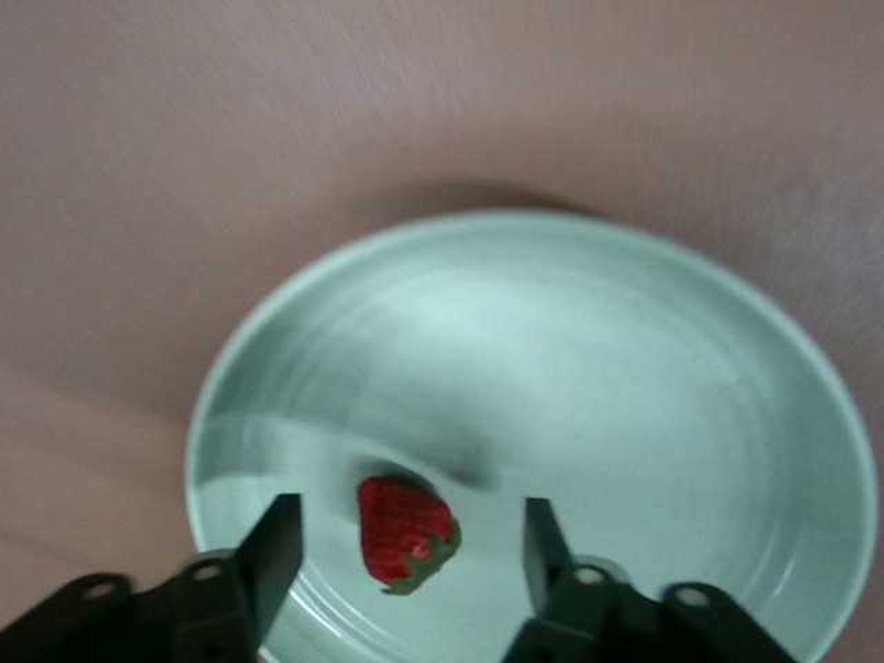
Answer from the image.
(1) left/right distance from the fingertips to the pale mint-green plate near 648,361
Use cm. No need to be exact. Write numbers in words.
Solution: right: seven centimetres
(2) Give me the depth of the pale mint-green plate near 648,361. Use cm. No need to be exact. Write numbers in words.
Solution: sixteen centimetres
